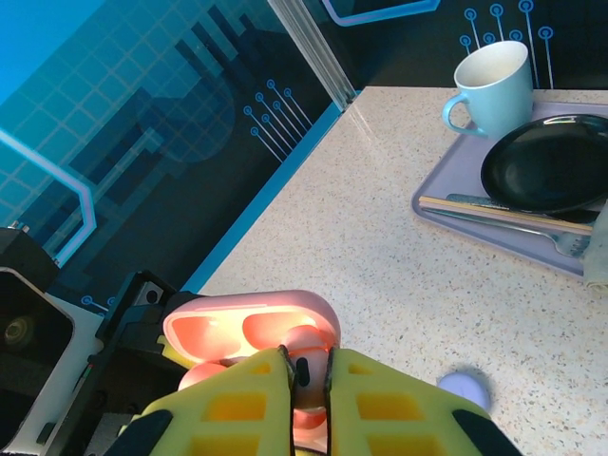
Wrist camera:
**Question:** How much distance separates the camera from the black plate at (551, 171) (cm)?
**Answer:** 43.0 centimeters.

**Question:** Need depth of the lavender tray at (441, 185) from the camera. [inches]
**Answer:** 20.4 inches.

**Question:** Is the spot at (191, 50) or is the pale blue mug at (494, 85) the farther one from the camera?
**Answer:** The spot at (191, 50).

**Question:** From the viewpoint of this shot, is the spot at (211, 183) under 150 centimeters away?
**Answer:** Yep.

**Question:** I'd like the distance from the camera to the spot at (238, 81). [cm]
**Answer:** 71.1 centimeters.

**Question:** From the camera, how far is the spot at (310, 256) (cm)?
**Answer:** 59.3 centimeters.

